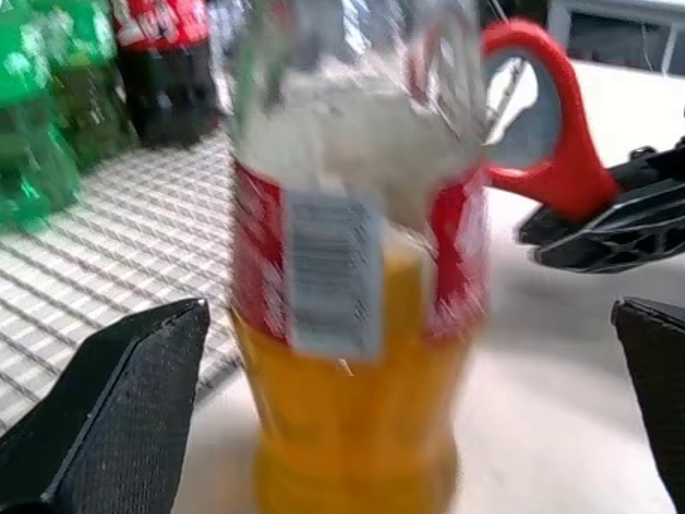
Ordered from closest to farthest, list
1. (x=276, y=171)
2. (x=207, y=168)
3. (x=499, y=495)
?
(x=276, y=171) → (x=499, y=495) → (x=207, y=168)

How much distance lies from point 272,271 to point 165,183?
27.4 centimetres

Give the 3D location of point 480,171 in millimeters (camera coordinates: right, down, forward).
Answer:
(27, -17, 117)

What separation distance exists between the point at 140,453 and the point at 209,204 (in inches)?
10.91

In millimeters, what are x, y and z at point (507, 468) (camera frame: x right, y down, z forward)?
(51, 65, 177)

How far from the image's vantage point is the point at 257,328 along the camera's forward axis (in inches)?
4.87

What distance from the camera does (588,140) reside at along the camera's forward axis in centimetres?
19.8

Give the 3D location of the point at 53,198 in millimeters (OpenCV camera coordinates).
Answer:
(-155, -32, 326)

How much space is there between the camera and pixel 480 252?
12.3cm

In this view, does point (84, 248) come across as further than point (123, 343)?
Yes

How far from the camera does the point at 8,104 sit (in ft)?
0.920

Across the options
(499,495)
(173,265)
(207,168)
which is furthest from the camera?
(207,168)

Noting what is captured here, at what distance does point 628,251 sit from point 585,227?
2.0 centimetres

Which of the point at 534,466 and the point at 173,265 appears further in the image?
the point at 173,265

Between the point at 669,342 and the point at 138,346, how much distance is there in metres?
0.073

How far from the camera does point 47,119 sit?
12.10 inches

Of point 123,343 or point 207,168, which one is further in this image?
point 207,168

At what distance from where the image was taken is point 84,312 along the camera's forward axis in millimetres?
253

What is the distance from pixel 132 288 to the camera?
268 mm

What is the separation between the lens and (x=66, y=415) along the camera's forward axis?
65 mm

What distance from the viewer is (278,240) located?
0.113 meters

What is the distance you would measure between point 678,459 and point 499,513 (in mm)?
97
